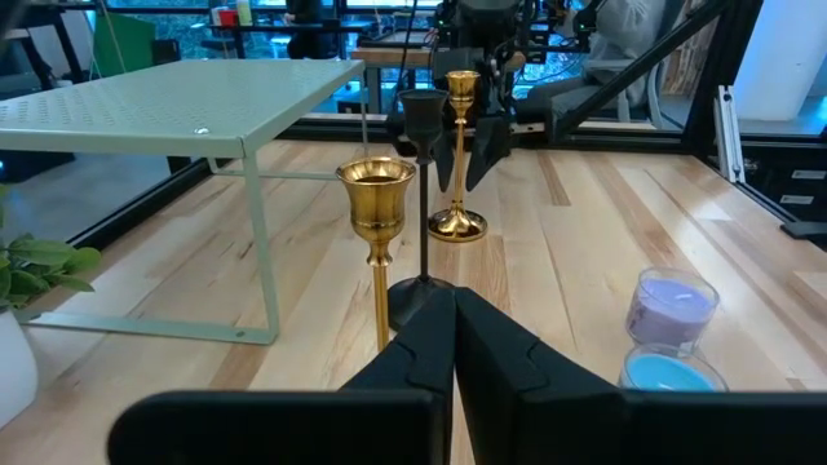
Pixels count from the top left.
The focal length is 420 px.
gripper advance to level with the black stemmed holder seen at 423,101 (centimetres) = 18
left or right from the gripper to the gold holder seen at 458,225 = right
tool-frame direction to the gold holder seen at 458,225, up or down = down
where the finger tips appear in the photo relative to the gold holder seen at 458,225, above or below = below
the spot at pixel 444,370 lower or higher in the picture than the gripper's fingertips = lower
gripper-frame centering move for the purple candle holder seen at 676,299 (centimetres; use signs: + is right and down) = (18, 9)
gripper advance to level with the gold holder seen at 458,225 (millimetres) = 338
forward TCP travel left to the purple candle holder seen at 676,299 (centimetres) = 17
